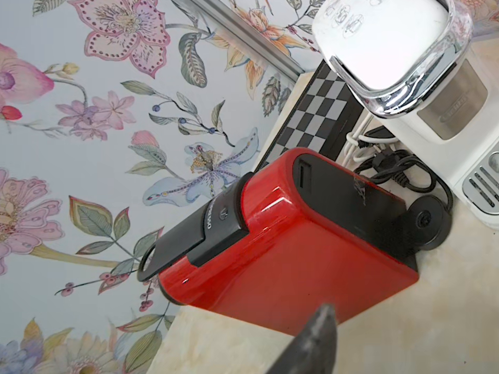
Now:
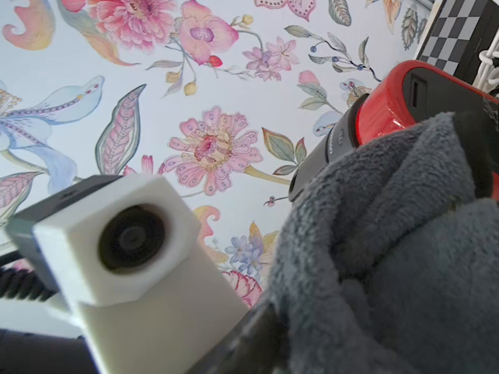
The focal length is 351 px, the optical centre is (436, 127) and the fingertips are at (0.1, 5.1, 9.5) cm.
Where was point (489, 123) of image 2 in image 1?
[358, 198]
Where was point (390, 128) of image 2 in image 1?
[282, 207]
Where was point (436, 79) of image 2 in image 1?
[318, 163]
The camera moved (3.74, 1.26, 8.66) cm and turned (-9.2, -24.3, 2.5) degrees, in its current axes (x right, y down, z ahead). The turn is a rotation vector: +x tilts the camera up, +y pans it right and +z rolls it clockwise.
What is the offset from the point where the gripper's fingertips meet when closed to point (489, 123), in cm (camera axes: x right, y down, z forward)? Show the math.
In image 1: (358, 198)
Lens distortion: small
With the camera's turn undone = (358, 198) rotated by (9.2, 24.3, -2.5) degrees = (511, 140)
Disparity in x = 511 − 489 = 22 px
Pixels from centre = 511 − 436 = 75 px
Depth = (focal length × move right − pixels from centre × move ahead) ÷ disparity = (351 × 3.74 − 75 × 8.66) ÷ 22 = (1312.74 − 649.5) ÷ 22 = 663.24 ÷ 22 = 30.1 cm
Right of the camera = (x − centre x) × depth ÷ focal length = (489 − 436) × 30.1 ÷ 351 = 4.5 cm
Down from the camera = (y − centre y) × depth ÷ focal length = (123 − 127) × 30.1 ÷ 351 = -0.3 cm
Offset = (right, down, depth) − fingertips = (4.5, -0.3, 30.1) − (0.1, 5.1, 9.5) = (4.4, -5.4, 20.6) cm
Between the fingers? no
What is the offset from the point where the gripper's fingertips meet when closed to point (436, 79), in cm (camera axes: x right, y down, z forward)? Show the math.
In image 1: (318, 163)
Lens distortion: small
With the camera's turn undone = (318, 163) rotated by (9.2, 24.3, -2.5) degrees = (472, 107)
Disparity in x = 472 − 436 = 36 px
Pixels from centre = 472 − 436 = 36 px
Depth = (focal length × move right − pixels from centre × move ahead) ÷ disparity = (351 × 3.74 − 36 × 8.66) ÷ 36 = (1312.74 − 311.76) ÷ 36 = 1000.98 ÷ 36 = 27.8 cm
Right of the camera ≈ 0.0 cm
Down from the camera ≈ -3.6 cm
Offset = (right, down, depth) − fingertips = (0.0, -3.6, 27.8) − (0.1, 5.1, 9.5) = (-0.1, -8.7, 18.3) cm
Between the fingers? no
